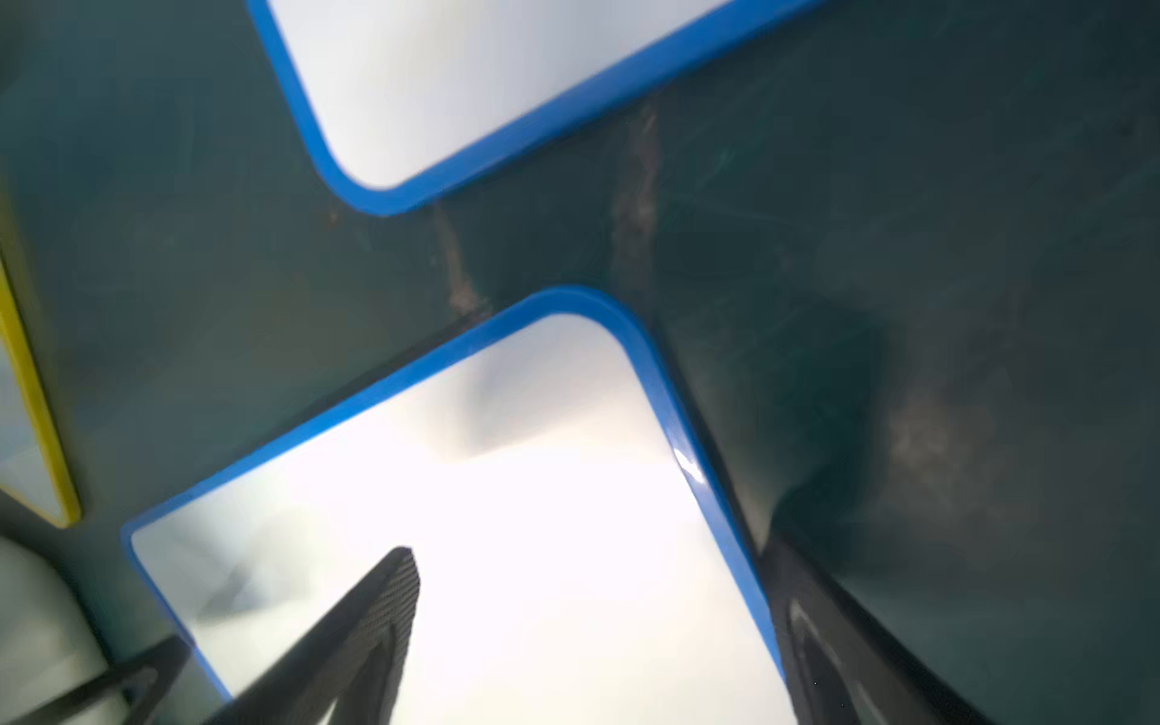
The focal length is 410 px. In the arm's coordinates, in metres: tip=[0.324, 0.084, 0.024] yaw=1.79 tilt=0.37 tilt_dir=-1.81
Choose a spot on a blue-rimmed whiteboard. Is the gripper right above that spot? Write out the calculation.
Blue-rimmed whiteboard: pixel (425, 89)
Going straight down, the gripper lands at: (604, 521)
Error right in the picture ≈ -0.043 m
Error up in the picture ≈ 0.101 m
Picture right, in the arm's axes = (cos(yaw), sin(yaw)) = (cos(1.79), sin(1.79)) = (-0.217, 0.976)
Picture up, in the arm's axes = (-sin(yaw), cos(yaw)) = (-0.976, -0.217)
Move = error right × picture right + error up × picture up = -0.043 × (-0.217, 0.976) + 0.101 × (-0.976, -0.217) = (-0.089, -0.064) m
Target = tip + move = (0.324, 0.084) + (-0.089, -0.064) = (0.235, 0.020) m
Distance to move = √((-0.089)² + (-0.064)²) = 0.110 m
Lined up (within 0.02 m)? 0.110 ≥ 0.02, so no
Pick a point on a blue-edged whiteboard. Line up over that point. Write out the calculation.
Blue-edged whiteboard: pixel (517, 459)
Going straight down, the gripper lands at: (604, 521)
Error right in the picture ≈ -0.026 m
Error up in the picture ≈ 0.013 m
Picture right, in the arm's axes = (cos(yaw), sin(yaw)) = (cos(1.79), sin(1.79)) = (-0.217, 0.976)
Picture up, in the arm's axes = (-sin(yaw), cos(yaw)) = (-0.976, -0.217)
Move = error right × picture right + error up × picture up = -0.026 × (-0.217, 0.976) + 0.013 × (-0.976, -0.217) = (-0.007, -0.028) m
Target = tip + move = (0.324, 0.084) + (-0.007, -0.028) = (0.317, 0.056) m
Distance to move = √((-0.007)² + (-0.028)²) = 0.029 m
Lined up before moving (within 0.02 m)? 0.029 ≥ 0.02, so no
